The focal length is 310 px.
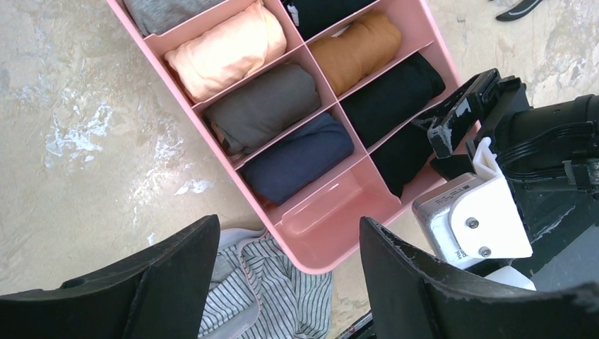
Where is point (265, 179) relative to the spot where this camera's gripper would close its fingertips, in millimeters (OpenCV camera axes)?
(-28, -16, 136)

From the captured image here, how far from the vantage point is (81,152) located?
0.954ft

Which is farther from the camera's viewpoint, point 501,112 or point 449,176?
point 449,176

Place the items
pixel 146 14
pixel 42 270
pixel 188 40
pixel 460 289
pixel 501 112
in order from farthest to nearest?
pixel 42 270, pixel 188 40, pixel 146 14, pixel 501 112, pixel 460 289

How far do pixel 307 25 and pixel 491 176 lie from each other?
0.20m

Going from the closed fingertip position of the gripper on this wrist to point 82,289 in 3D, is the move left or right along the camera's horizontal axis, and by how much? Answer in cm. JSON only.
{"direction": "left", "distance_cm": 4.0}

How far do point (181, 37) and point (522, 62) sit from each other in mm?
449

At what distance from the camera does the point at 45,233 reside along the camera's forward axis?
0.29 m

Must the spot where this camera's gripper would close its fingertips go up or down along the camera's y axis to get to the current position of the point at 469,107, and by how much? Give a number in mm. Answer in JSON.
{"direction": "up", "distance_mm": 70}

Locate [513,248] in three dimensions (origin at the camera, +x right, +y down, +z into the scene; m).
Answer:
(0.111, 0.041, 0.159)

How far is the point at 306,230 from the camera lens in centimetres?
35.9

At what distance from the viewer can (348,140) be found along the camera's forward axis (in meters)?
0.30

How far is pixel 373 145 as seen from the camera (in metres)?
0.30

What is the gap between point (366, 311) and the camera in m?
0.40

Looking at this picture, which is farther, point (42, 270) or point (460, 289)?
point (42, 270)

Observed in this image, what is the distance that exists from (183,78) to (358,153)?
17.6 cm

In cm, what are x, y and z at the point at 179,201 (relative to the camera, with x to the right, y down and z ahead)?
(-13.1, 3.3, 32.0)

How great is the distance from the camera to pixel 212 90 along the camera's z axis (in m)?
0.27

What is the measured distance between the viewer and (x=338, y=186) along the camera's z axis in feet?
1.20

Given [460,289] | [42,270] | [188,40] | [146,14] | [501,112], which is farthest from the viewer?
[42,270]

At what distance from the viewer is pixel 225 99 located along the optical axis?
0.27 m

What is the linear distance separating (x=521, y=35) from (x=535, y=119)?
0.32 metres

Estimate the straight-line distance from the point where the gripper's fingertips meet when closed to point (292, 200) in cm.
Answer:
14.7

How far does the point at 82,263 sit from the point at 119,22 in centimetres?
23.9

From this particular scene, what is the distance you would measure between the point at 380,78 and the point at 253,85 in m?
0.12

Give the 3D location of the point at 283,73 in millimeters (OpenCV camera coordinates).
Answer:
(-18, -88, 276)

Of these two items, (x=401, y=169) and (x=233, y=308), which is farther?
(x=233, y=308)
